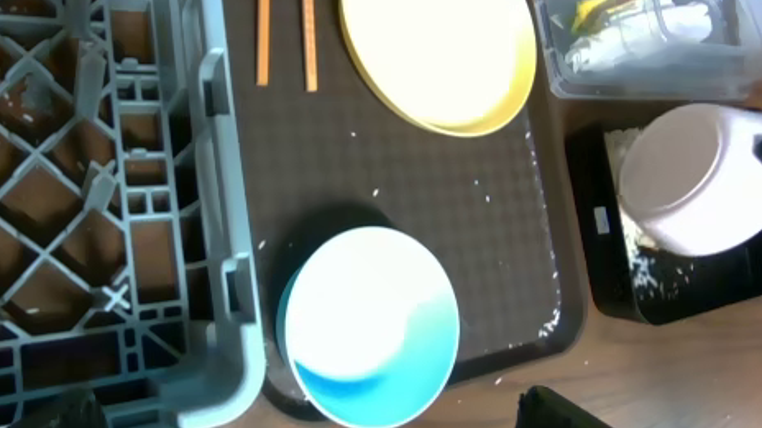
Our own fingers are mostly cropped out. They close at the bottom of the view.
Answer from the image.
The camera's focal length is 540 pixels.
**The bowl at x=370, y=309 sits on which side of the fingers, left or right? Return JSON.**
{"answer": "right"}

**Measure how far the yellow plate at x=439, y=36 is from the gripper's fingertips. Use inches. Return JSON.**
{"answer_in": 15.5}

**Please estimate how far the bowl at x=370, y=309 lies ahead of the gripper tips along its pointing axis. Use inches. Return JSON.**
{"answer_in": 9.1}

